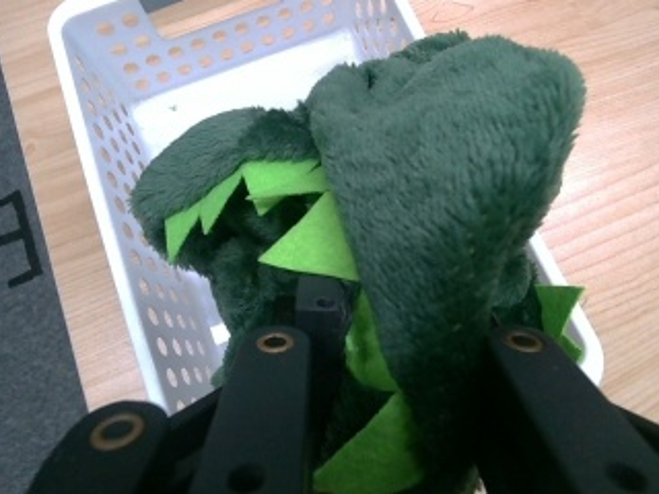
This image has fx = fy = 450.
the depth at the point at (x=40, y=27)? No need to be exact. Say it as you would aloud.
Three hundred nine millimetres
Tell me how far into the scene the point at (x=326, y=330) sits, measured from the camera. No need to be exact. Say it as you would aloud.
Eighty-one millimetres
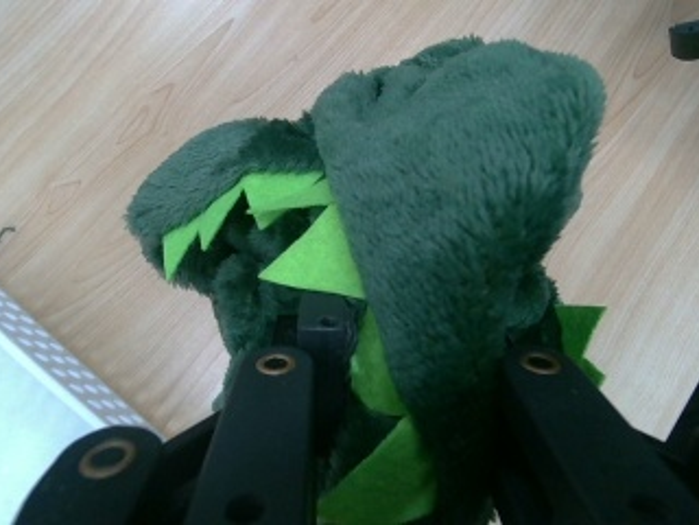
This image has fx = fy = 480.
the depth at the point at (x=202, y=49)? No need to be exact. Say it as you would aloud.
Three hundred fifty-eight millimetres
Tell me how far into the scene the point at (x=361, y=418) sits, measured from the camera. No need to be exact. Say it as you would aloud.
Eighty-three millimetres
